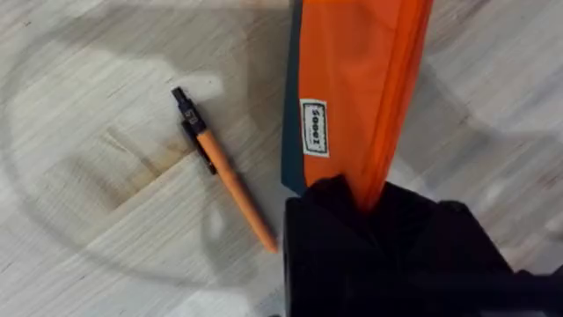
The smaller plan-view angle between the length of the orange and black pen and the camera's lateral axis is 63 deg.
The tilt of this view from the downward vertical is 20 deg.
